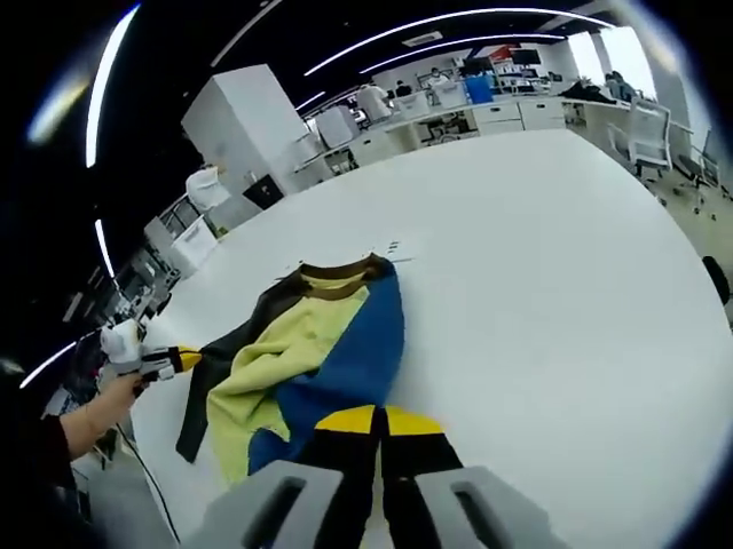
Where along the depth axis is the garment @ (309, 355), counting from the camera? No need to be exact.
About 244 mm.
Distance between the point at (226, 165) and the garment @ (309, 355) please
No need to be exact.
About 3130 mm.
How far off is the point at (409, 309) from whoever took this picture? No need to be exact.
About 261 mm.
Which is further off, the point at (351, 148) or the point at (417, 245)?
The point at (351, 148).
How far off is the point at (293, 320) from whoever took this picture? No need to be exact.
About 321 mm.
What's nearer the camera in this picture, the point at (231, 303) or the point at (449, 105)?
The point at (231, 303).
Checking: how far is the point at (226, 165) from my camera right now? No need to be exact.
About 2217 mm.
